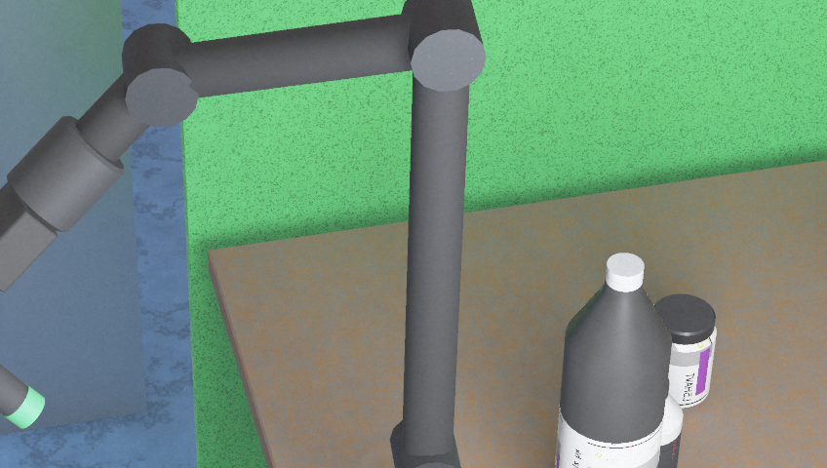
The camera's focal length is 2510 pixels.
| depth at the bottle located at (614,375) | 6.6 feet |
| camera range to the jar located at (689,346) | 7.5 feet |
| excess range of the spot at pixel (492,185) relative to the spot at pixel (407,413) | 2.0 feet |
| the spot at pixel (572,200) camera range | 8.5 feet |
| depth at the spot at pixel (689,384) | 7.6 feet |
